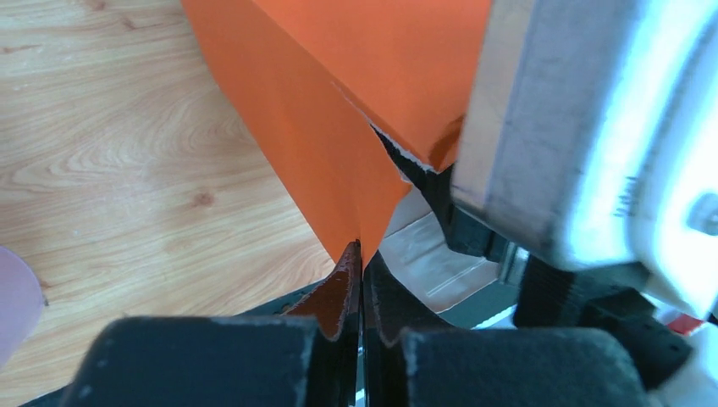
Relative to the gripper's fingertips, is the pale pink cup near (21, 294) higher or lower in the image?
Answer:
lower
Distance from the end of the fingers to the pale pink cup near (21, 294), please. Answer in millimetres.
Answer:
277
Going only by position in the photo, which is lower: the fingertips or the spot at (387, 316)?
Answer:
the spot at (387, 316)
